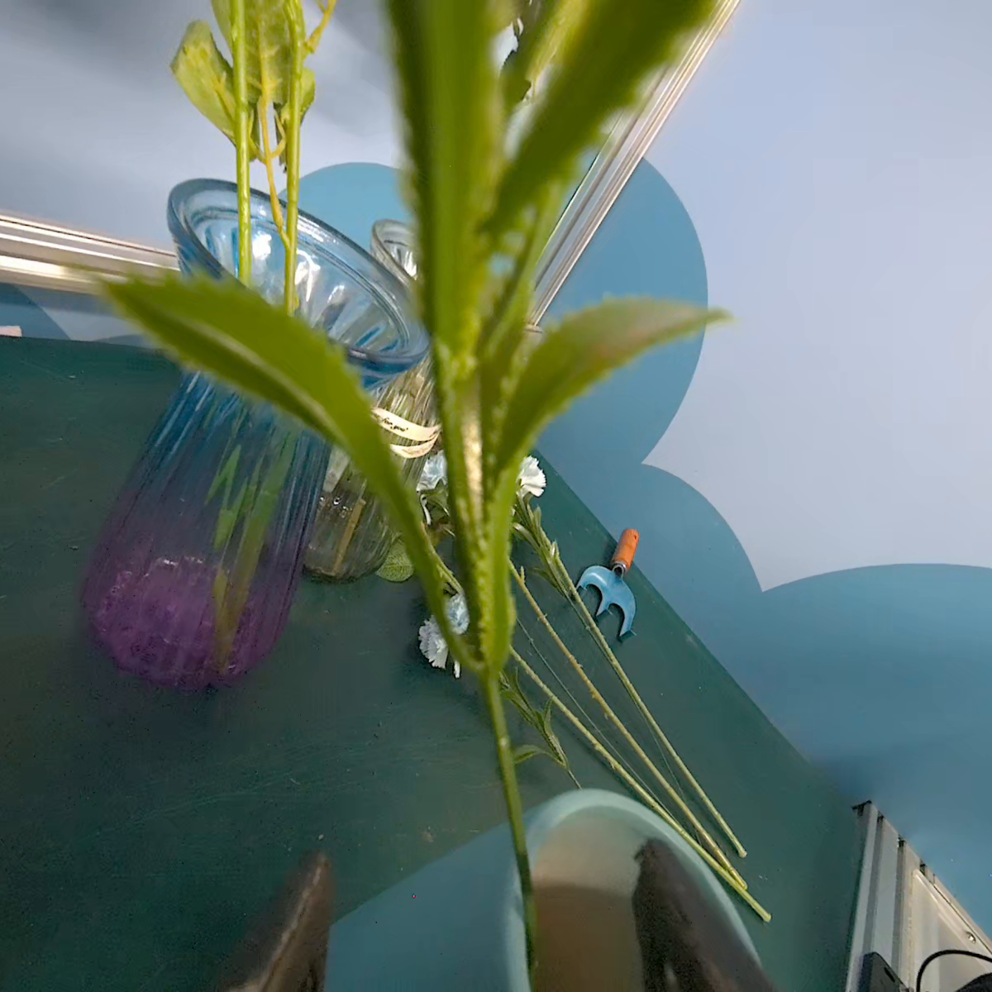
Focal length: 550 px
Question: Between the green stem near (598, 697) and the vase near (195, 566), which sits closer to the tool tip?
Answer: vase

